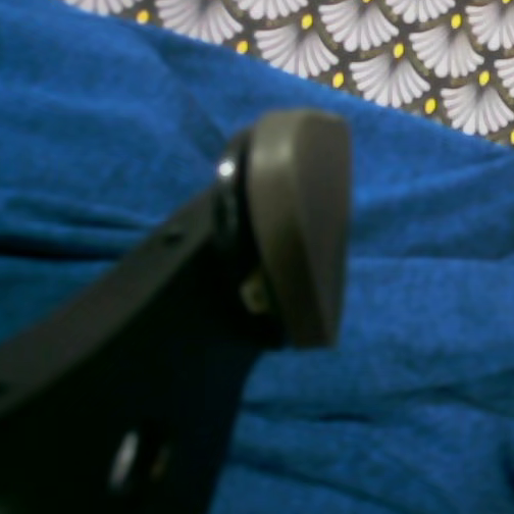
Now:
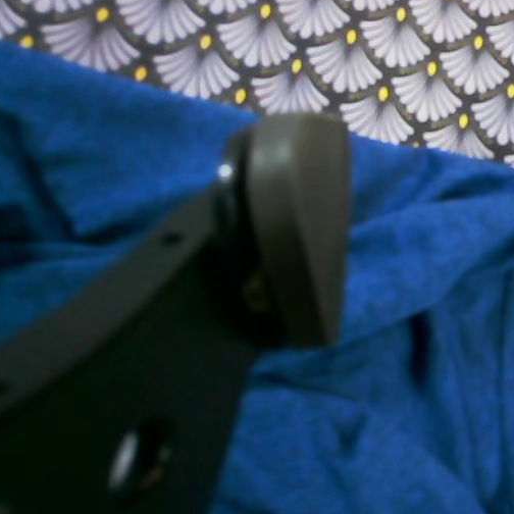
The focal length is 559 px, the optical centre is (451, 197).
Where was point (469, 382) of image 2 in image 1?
out of view
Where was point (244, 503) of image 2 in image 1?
out of view
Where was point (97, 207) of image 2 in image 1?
hidden
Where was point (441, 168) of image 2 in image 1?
out of view
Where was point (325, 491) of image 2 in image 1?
out of view
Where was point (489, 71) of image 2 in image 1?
out of view
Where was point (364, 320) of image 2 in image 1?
out of view
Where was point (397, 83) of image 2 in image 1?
out of view
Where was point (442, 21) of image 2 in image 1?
out of view
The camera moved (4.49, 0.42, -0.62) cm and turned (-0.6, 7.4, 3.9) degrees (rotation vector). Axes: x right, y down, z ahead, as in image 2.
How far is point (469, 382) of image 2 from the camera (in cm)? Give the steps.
Match in image 1: out of view, so can't triangulate
Depth by eye ≈ 23.0 cm
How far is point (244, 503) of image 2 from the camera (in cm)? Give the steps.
Match in image 1: out of view, so can't triangulate
Depth by eye ≈ 17.8 cm
